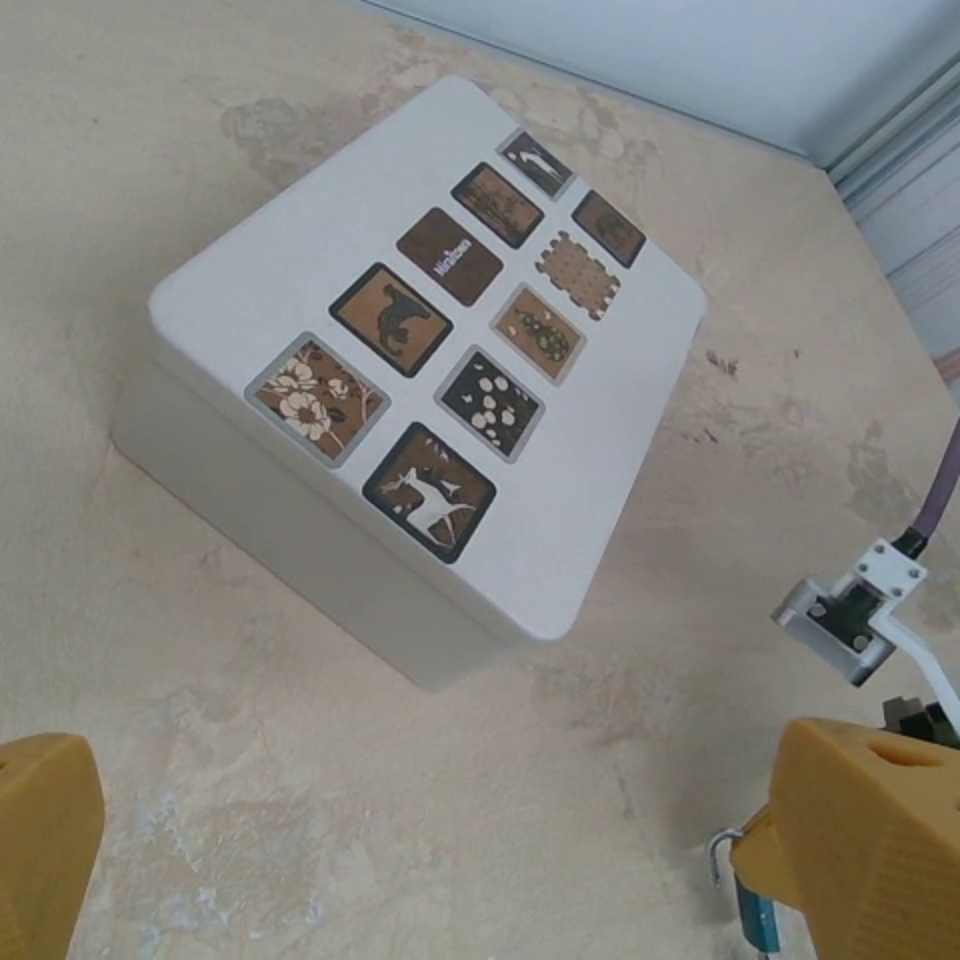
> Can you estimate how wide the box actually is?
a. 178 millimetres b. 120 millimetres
a
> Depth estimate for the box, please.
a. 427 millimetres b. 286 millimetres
b
